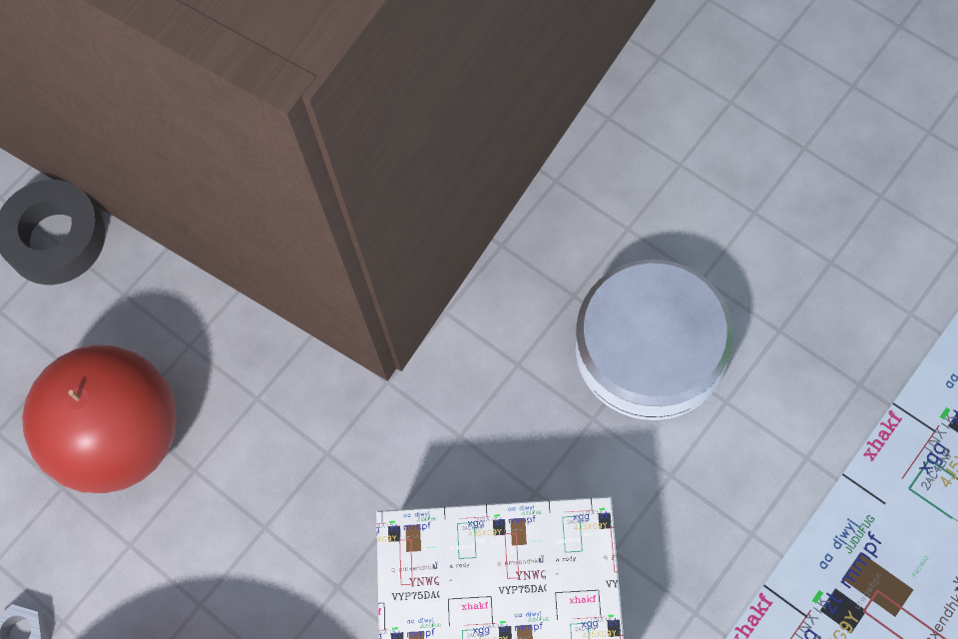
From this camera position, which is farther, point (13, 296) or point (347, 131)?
point (13, 296)

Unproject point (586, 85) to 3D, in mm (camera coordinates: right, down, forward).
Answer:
(64, -139, 788)

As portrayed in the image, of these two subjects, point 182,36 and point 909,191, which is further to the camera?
point 909,191

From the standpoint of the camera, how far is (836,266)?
76.1cm

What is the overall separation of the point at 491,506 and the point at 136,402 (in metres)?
0.192

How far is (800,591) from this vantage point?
1.525 meters

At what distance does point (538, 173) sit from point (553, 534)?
0.238 m

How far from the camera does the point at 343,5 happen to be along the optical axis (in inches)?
19.07

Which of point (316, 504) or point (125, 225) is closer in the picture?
point (316, 504)

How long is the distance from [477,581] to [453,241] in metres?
0.182

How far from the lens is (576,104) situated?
0.790 meters

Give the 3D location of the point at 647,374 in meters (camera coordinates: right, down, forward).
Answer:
(0.090, 0.030, 0.707)

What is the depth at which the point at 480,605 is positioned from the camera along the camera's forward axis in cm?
64.2

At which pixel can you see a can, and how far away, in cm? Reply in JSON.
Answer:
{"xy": [653, 339], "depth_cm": 71.4}

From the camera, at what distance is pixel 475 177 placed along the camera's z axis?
27.10 inches

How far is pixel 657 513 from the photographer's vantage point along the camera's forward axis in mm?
715

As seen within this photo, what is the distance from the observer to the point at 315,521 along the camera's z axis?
72.4 cm

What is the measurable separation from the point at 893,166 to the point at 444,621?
0.379 metres
